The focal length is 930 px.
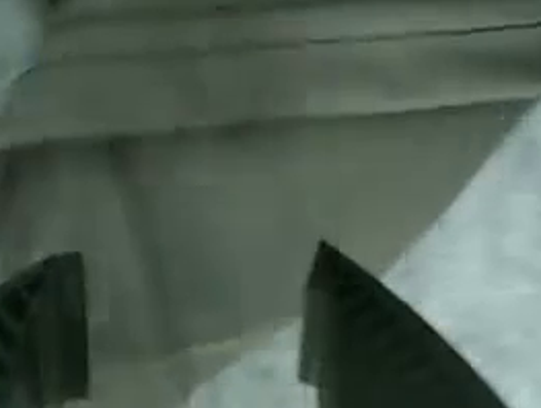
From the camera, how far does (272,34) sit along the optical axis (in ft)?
0.536

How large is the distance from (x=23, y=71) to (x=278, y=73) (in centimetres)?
4.6

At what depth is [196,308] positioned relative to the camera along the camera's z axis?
0.583 feet

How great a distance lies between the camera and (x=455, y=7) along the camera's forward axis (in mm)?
165

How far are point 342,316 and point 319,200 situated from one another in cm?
5.8

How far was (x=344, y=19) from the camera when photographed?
164mm

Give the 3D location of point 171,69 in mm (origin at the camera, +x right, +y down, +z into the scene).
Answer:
(-17, -24, 163)

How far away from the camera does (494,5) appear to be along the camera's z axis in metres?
0.165

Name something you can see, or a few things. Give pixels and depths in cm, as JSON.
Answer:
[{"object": "olive shirt", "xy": [307, 38], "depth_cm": 16.4}]

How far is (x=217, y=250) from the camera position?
0.175 metres

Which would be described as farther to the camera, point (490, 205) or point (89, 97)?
point (490, 205)

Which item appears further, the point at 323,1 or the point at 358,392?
the point at 323,1

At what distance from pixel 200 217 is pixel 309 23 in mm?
41

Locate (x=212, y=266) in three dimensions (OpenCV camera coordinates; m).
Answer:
(-0.011, 0.012, 0.176)

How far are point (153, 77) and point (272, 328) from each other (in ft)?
0.176

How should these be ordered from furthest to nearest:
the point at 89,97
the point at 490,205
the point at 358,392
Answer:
the point at 490,205 > the point at 89,97 > the point at 358,392

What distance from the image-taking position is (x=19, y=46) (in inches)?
6.43

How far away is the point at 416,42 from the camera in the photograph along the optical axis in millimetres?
165
